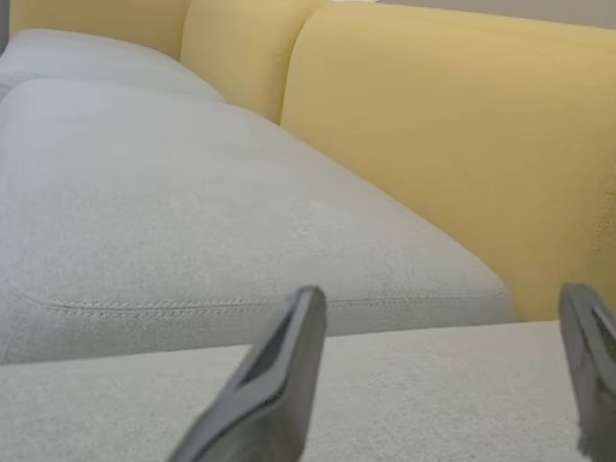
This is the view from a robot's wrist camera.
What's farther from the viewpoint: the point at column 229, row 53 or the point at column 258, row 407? I think the point at column 229, row 53.
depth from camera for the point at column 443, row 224 Maybe 92 cm.
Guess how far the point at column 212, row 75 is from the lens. Maybe 215 cm.
